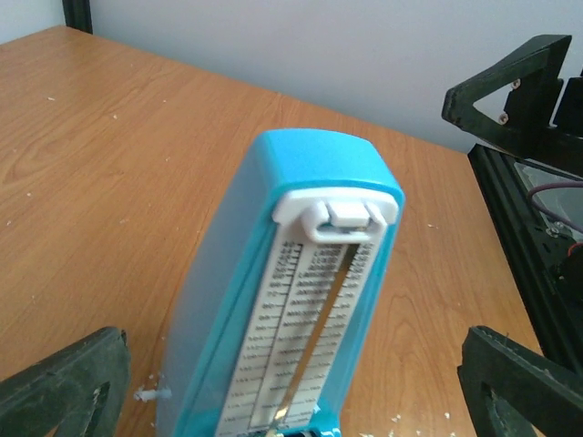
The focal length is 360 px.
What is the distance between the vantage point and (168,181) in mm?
367

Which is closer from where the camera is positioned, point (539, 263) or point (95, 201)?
point (95, 201)

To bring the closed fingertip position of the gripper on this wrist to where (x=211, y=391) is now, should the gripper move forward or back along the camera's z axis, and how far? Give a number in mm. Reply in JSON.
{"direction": "forward", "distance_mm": 31}

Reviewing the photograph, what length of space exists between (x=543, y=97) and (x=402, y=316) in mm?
198

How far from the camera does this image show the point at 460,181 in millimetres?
517

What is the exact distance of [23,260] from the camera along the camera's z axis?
26.5 centimetres

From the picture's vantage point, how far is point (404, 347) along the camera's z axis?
29.3cm

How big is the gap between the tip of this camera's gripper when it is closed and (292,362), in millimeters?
34

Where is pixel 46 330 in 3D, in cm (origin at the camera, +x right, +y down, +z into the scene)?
(-16.0, 7.4, 23.3)

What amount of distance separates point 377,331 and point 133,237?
0.731 feet

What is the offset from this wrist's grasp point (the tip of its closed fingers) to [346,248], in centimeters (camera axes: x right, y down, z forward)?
(1.4, -2.7, 0.0)

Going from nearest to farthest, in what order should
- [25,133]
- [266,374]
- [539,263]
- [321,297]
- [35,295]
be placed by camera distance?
[321,297] < [266,374] < [35,295] < [25,133] < [539,263]

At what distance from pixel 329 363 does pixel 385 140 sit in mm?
478

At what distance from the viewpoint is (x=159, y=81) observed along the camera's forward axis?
0.52m

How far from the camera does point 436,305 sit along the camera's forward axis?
0.33 meters

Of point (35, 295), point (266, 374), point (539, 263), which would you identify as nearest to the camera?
point (266, 374)

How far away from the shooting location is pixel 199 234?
0.33 meters

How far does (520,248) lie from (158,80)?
1.762 ft

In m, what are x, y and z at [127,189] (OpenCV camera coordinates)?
(-0.156, -0.029, 0.345)

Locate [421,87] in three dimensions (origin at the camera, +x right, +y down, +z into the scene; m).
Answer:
(0.219, -0.217, 0.584)

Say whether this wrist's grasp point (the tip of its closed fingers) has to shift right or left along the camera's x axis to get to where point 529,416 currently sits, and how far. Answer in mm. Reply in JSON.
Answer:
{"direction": "right", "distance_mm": 45}

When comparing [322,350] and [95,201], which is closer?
[322,350]

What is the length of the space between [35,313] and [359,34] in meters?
0.55

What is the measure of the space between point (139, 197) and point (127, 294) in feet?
0.36

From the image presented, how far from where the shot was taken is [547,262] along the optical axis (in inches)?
15.79

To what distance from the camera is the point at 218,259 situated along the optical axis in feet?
0.38

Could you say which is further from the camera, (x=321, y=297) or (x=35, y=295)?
(x=35, y=295)
